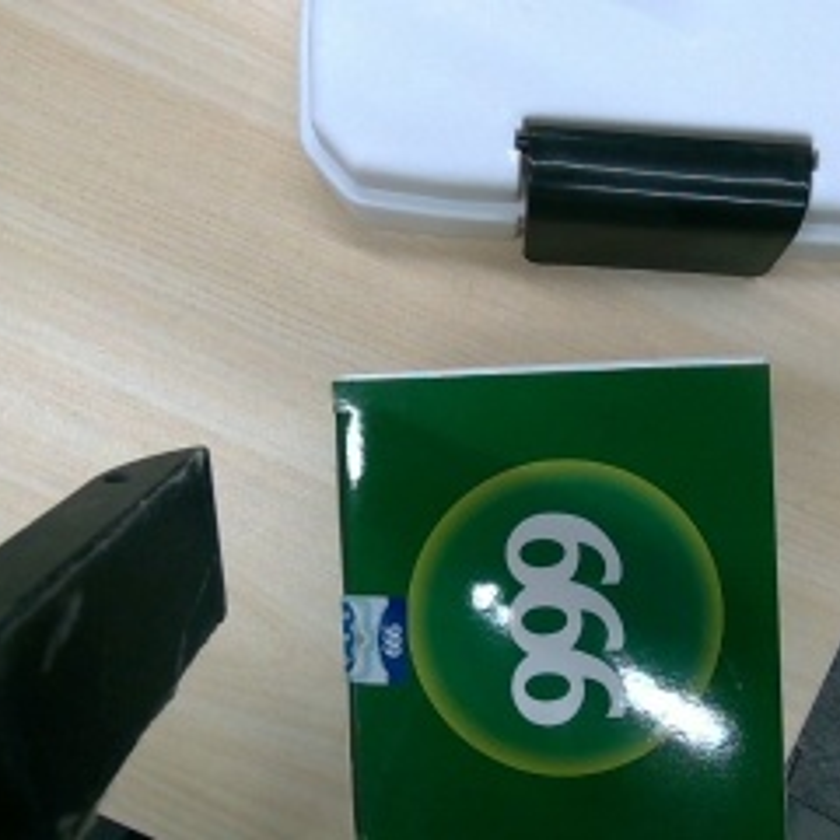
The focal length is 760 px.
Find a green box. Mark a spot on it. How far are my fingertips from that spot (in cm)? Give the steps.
Where the fingertips would meet: at (577, 463), depth ~ 11.2 cm
Green box: at (561, 628), depth ~ 13.0 cm
Forward = object depth - fingertip depth = 13.0 - 11.2 = 1.8 cm
Right of the fingertips ~ -0.1 cm
Down from the fingertips ~ 2.9 cm
Total distance = sqrt(forward**2 + right**2 + down**2) = sqrt(1.8**2 + (-0.1)**2 + 2.9**2) = 3.4 cm
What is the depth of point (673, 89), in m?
0.179
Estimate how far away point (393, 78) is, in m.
0.178
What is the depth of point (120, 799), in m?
0.204
